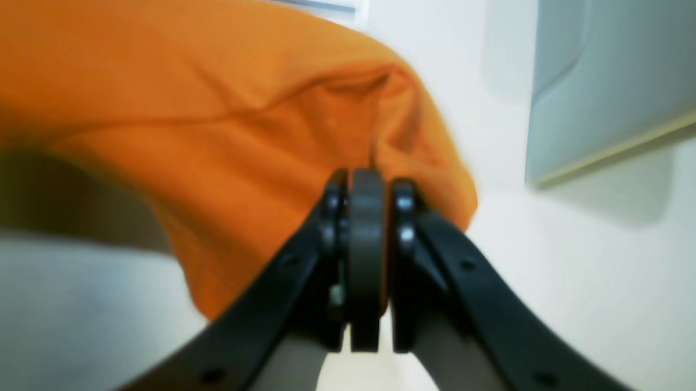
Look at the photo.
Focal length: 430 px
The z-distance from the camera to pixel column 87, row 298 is 385 millimeters.
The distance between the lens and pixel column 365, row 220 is 93 millimeters.
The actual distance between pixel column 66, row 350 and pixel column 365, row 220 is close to 399 millimeters.
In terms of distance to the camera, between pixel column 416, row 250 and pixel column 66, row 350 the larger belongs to pixel column 66, row 350.
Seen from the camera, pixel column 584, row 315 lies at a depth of 384 millimeters.
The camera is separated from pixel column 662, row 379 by 384 millimeters.
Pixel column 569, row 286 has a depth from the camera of 386 millimeters.
